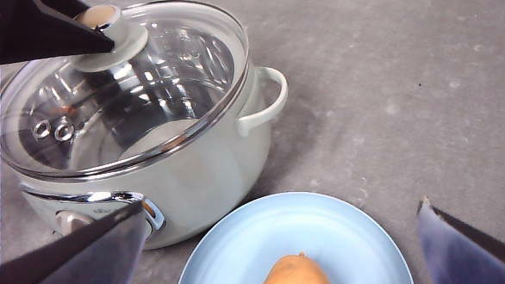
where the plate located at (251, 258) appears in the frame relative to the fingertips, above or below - below
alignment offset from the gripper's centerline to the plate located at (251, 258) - left: 3 cm and down: 17 cm
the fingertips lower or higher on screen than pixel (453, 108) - lower
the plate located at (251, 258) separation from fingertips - 25 cm
